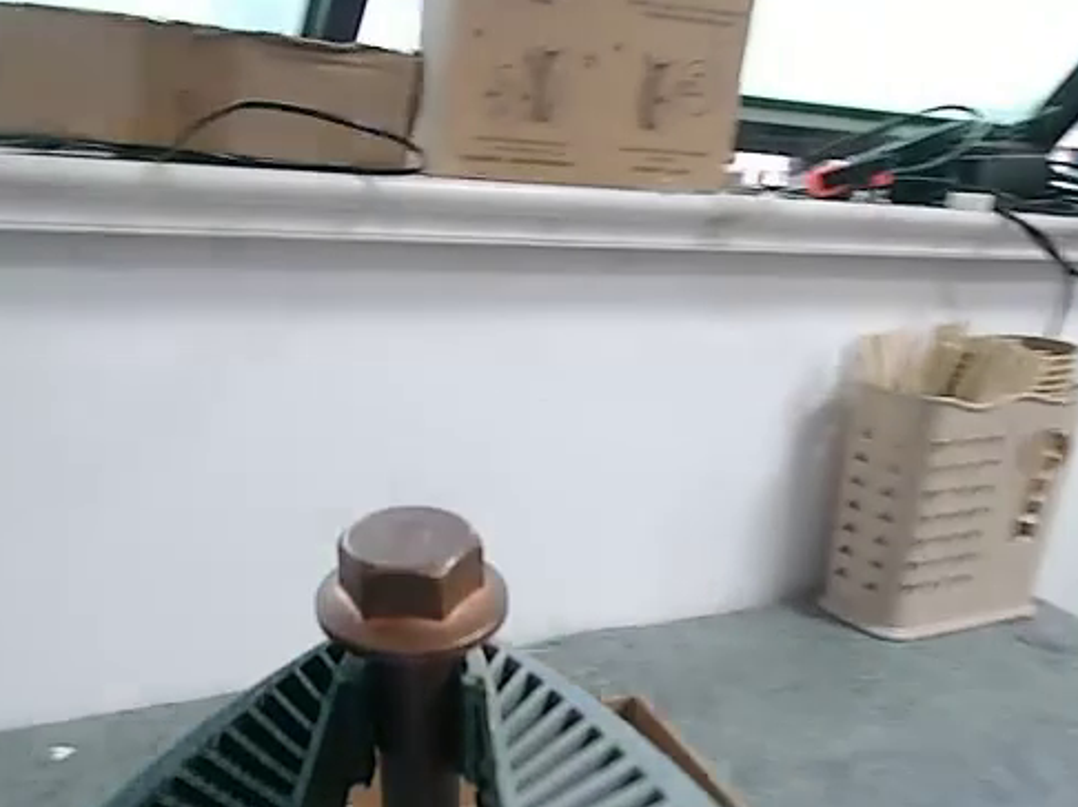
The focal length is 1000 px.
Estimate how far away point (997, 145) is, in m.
0.780
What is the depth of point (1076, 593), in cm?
89.2
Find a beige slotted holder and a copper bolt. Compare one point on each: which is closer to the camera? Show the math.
Beige slotted holder: at (943, 488), depth ≈ 71.2 cm
Copper bolt: at (418, 750), depth ≈ 13.3 cm
Compare the depths: 13.3 < 71.2
Answer: copper bolt
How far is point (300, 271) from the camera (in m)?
0.527
